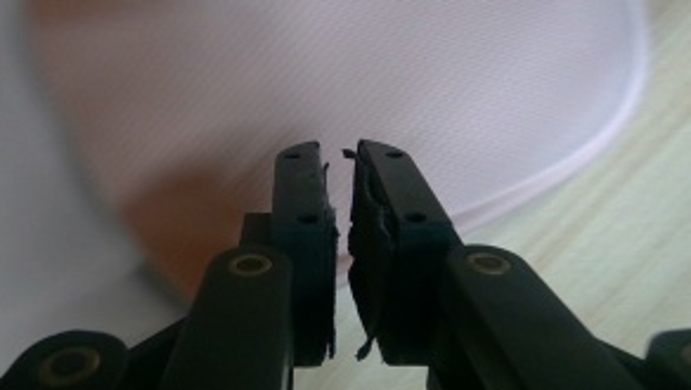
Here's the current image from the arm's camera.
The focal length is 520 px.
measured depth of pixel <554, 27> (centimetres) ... 16.4
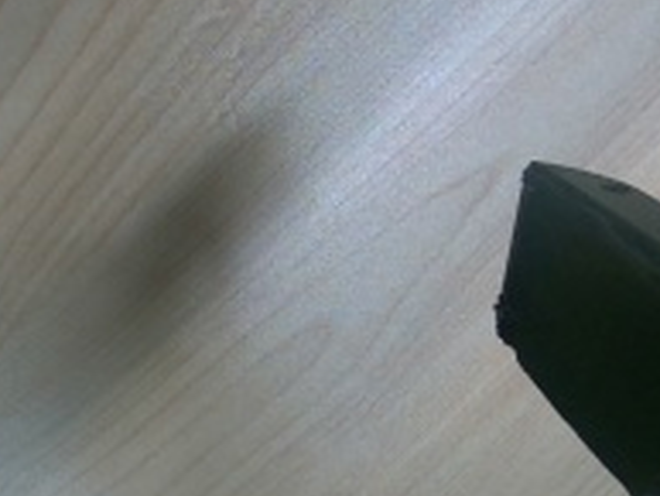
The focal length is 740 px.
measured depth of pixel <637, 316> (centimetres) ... 8.9
